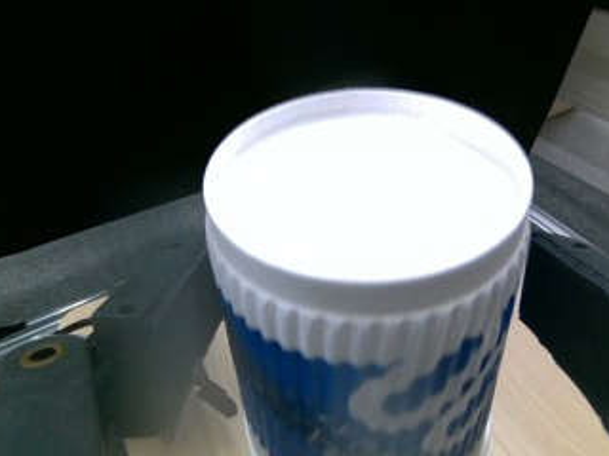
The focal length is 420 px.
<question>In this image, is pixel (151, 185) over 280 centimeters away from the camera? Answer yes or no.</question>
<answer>No.</answer>
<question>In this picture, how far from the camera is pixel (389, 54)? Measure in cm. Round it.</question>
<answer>103 centimeters.</answer>
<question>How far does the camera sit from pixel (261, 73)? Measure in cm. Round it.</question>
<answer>102 centimeters.</answer>
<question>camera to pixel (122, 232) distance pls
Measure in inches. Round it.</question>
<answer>65 inches.</answer>
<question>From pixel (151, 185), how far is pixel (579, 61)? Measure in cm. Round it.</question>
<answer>157 centimeters.</answer>
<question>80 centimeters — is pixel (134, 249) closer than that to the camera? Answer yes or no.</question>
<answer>No.</answer>
